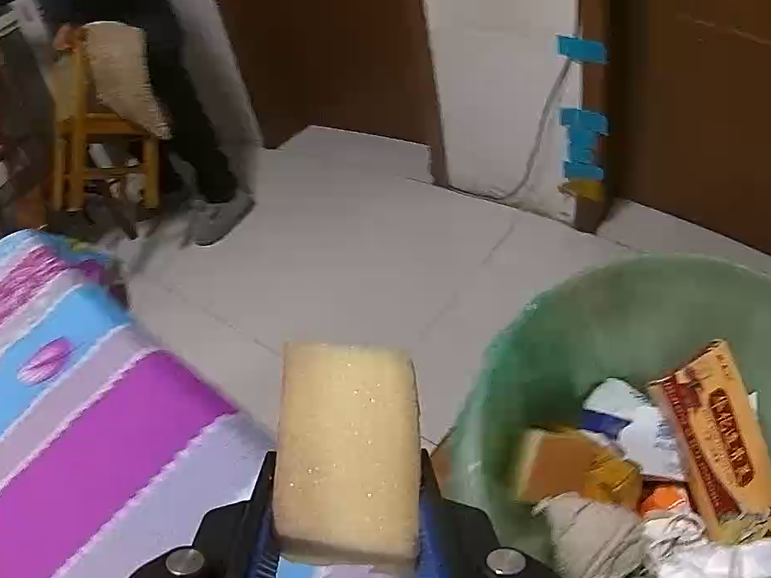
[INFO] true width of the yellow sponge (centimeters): 2.9
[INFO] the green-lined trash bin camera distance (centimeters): 26.3
